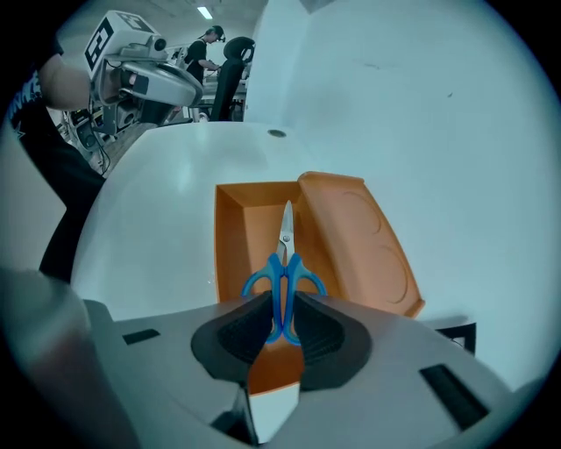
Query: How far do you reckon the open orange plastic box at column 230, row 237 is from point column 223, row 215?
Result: It comes to 4.3 cm.
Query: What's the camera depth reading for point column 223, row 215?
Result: 22.4 cm from the camera.
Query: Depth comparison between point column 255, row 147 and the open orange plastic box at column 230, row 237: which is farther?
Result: That's point column 255, row 147.
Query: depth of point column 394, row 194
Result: Roughly 19.9 cm.
